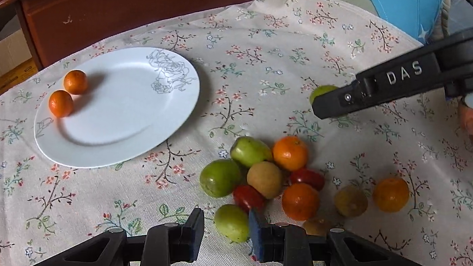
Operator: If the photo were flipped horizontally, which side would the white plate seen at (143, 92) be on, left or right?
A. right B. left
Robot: A. right
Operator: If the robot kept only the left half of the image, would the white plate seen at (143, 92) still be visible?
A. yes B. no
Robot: A. yes
